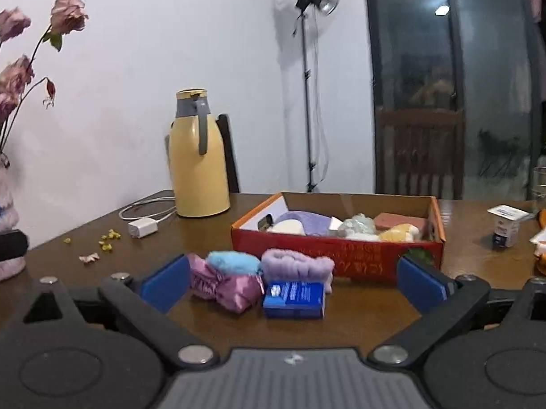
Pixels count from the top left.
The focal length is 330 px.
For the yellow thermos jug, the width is fourteen centimetres.
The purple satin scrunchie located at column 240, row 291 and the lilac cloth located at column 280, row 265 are seven centimetres apart.
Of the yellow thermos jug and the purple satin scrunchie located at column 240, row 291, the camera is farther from the yellow thermos jug.
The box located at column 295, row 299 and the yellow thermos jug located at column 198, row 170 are forty-seven centimetres apart.
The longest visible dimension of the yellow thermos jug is thirty-one centimetres.
